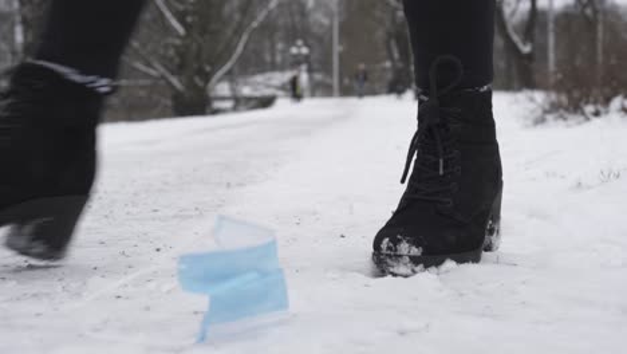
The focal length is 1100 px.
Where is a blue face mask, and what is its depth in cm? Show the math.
Pixel: (236, 275)
Endpoints: (198, 339), (265, 229)
Size in pixels = √((265 - 198)² + (339 - 229)²) = 129 px
True size ≈ 11.3 cm
Distance = focal length × true size / size in pixels = 1100 × 11.3 / 129 = 96.4 cm
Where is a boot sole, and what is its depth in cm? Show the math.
Pixel: (437, 260)
Endpoints: (383, 272), (500, 228)
Size in pixels = √((500 - 383)² + (272 - 228)²) = 125 px
True size ≈ 13.9 cm
Distance = focal length × true size / size in pixels = 1100 × 13.9 / 125 = 122.3 cm
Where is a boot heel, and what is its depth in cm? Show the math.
Pixel: (493, 225)
Endpoints: (489, 251), (501, 185)
Size in pixels = √((501 - 489)² + (251 - 185)²) = 67 px
True size ≈ 8.1 cm
Distance = focal length × true size / size in pixels = 1100 × 8.1 / 67 = 133.0 cm
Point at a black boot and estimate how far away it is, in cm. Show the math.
Pixel: (445, 183)
Endpoints: (418, 271), (458, 62)
Size in pixels = √((458 - 418)² + (271 - 62)²) = 213 px
True size ≈ 24.9 cm
Distance = focal length × true size / size in pixels = 1100 × 24.9 / 213 = 128.6 cm
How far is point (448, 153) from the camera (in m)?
1.289
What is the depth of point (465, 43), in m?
1.299
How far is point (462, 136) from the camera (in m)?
1.295
